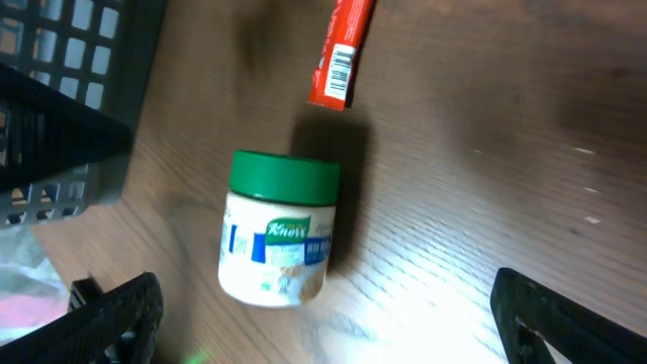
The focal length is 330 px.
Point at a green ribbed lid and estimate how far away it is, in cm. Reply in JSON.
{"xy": [281, 178], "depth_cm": 17.2}
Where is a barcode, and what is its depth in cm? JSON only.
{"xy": [340, 67], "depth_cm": 20.9}
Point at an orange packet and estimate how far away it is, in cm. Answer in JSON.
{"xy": [347, 26], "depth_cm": 20.6}
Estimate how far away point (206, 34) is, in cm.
30.6
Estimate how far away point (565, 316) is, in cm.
6.7
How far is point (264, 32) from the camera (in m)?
0.263
